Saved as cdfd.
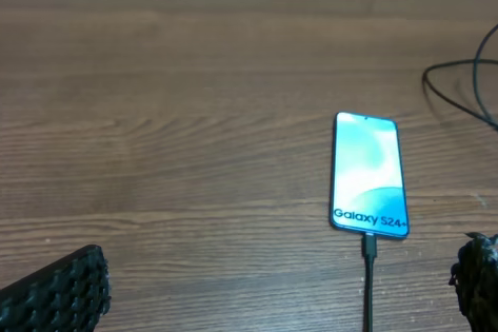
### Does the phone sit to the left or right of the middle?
right

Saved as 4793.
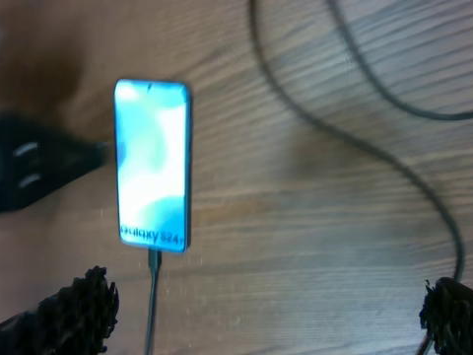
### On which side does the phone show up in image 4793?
left

